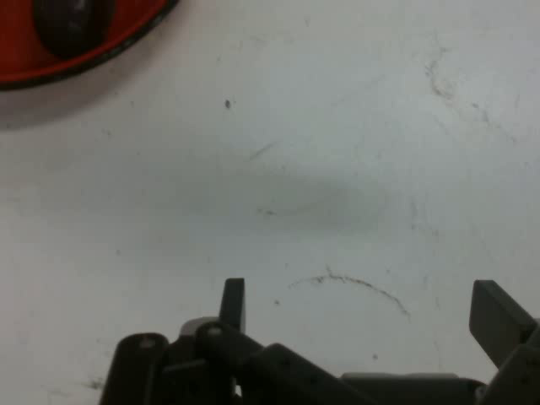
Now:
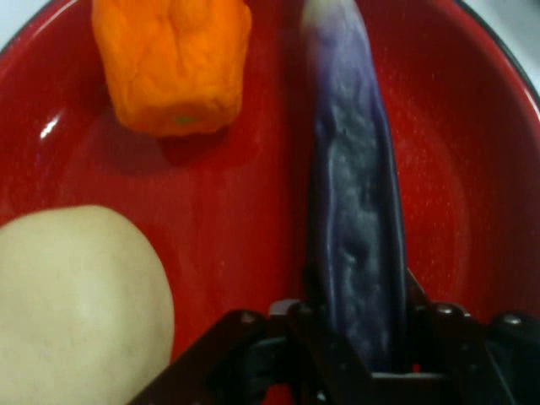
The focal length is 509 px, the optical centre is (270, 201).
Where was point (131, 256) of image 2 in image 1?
out of view
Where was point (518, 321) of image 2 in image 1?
out of view
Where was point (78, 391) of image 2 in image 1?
out of view
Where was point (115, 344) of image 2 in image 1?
out of view
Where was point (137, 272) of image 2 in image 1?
out of view
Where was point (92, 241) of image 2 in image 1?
out of view
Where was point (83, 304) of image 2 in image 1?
out of view
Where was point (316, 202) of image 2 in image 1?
out of view
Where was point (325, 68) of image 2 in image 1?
out of view
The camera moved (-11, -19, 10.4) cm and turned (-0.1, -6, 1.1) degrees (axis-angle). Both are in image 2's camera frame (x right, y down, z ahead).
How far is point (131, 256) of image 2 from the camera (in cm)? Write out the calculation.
Match in image 1: out of view, so can't triangulate
Depth ≈ 19.6 cm
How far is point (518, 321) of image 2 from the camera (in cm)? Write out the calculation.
Match in image 1: out of view, so can't triangulate
Depth ≈ 13.7 cm
